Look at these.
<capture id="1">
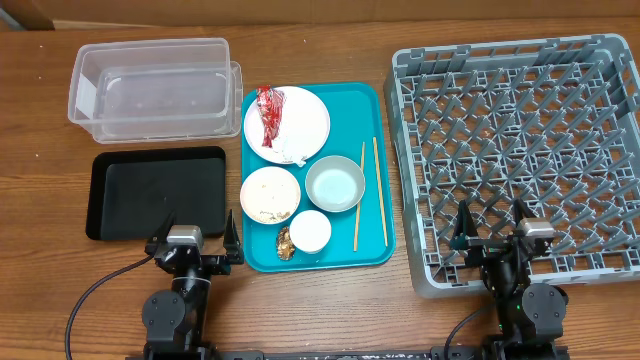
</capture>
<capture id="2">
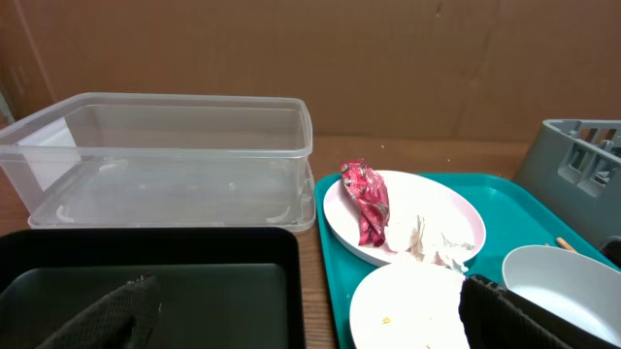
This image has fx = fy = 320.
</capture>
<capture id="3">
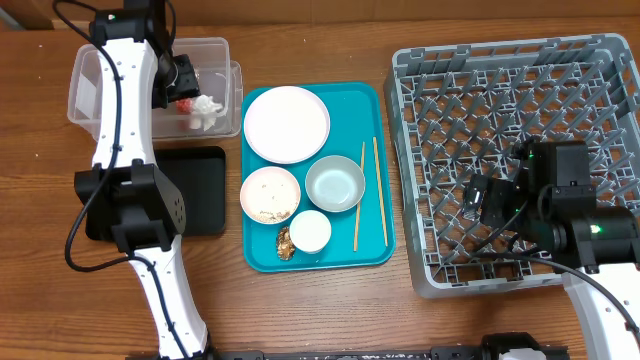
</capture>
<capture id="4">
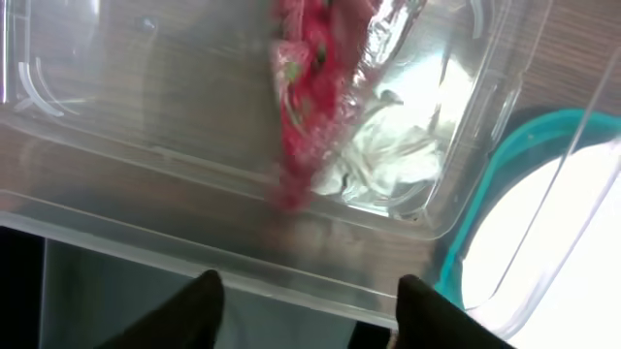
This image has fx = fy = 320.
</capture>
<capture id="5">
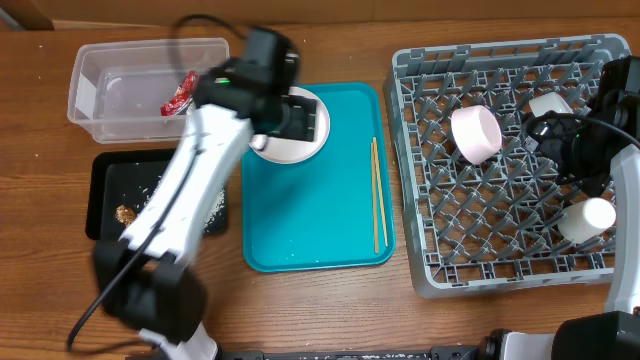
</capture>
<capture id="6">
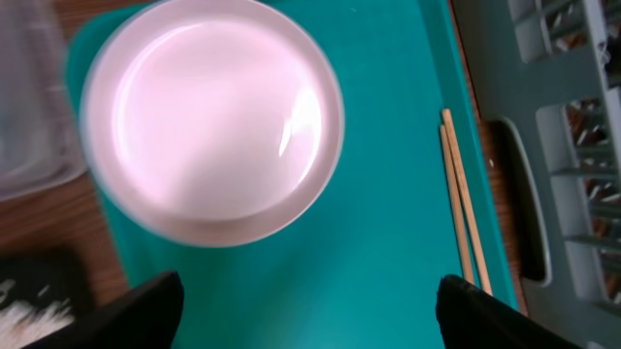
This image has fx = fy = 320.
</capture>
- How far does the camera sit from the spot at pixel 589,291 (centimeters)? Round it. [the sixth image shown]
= 24
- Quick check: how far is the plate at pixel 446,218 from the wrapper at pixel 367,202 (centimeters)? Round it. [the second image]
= 10
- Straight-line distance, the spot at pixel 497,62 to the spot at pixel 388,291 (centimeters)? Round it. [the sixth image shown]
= 22
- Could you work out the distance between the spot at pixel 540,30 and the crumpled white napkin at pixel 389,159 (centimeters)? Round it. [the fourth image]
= 13
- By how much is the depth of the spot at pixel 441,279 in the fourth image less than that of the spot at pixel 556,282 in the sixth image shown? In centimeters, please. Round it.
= 4
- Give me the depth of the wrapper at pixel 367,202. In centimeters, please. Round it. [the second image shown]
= 37
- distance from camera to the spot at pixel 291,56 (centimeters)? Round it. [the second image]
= 54
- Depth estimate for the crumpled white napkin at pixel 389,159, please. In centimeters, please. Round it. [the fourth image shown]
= 17
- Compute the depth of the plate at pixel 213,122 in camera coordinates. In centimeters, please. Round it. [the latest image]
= 25
